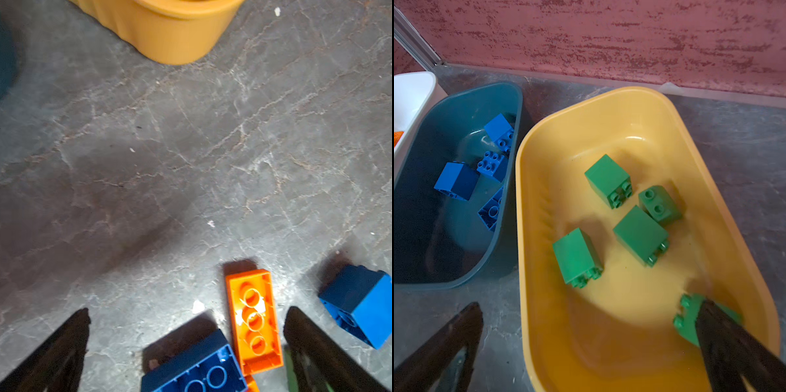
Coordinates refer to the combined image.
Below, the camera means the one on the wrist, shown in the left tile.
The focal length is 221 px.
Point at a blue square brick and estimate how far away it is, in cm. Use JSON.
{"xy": [364, 306], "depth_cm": 15.4}
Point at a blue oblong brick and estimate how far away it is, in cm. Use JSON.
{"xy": [198, 369], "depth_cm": 15.0}
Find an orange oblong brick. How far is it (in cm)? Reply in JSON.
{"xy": [254, 322], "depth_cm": 16.5}
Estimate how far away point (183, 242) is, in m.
0.168
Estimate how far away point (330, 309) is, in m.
0.180
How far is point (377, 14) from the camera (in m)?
0.209
